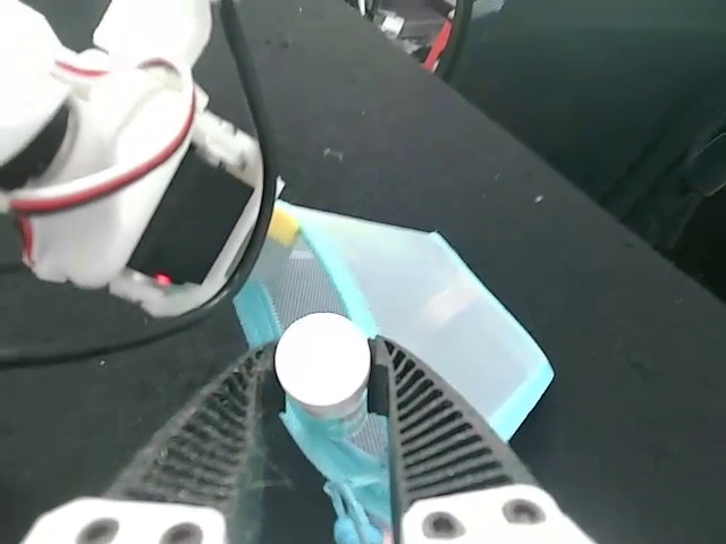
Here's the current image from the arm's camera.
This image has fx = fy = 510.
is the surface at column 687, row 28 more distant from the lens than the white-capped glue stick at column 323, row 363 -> yes
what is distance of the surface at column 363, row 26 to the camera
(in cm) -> 56.0
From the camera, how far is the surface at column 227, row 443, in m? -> 0.092
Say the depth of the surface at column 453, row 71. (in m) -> 0.904
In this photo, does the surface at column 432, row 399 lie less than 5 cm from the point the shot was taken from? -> no
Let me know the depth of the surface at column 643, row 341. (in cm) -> 37.1
